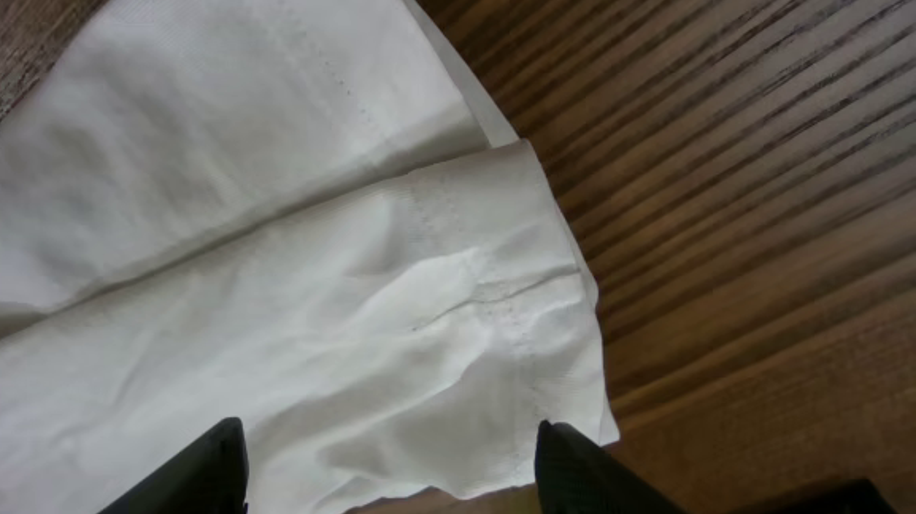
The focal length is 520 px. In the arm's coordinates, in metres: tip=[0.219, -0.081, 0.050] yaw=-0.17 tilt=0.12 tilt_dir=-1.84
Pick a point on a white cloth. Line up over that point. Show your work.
White cloth: at (378, 326)
Where the gripper would land: (406, 282)
Error right in the image: about -0.008 m
Error up in the image: about -0.017 m
Image right, in the arm's axes = (cos(yaw), sin(yaw)) = (cos(-0.17), sin(-0.17)) = (0.986, -0.169)
Image up, in the arm's axes = (-sin(yaw), cos(yaw)) = (0.169, 0.986)
Move = error right * image right + error up * image up = -0.008 * (0.986, -0.169) + (-0.017) * (0.169, 0.986) = (-0.011, -0.015) m
Target = tip + move = (0.219, -0.081) + (-0.011, -0.015) = (0.208, -0.096) m
Distance to move = sqrt((-0.011)^2 + (-0.015)^2) = 0.019 m
Lined up already (within 0.02 m)? 0.019 < 0.02, so yes
